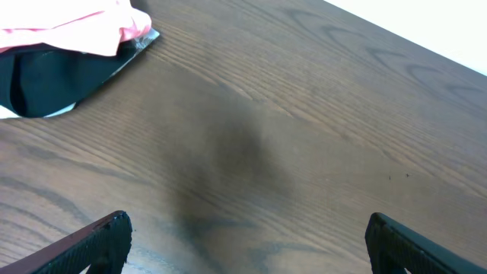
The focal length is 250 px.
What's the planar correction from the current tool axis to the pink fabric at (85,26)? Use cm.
17.9 centimetres left, 6.4 centimetres up
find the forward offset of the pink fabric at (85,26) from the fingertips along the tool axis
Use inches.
About 9.1 inches
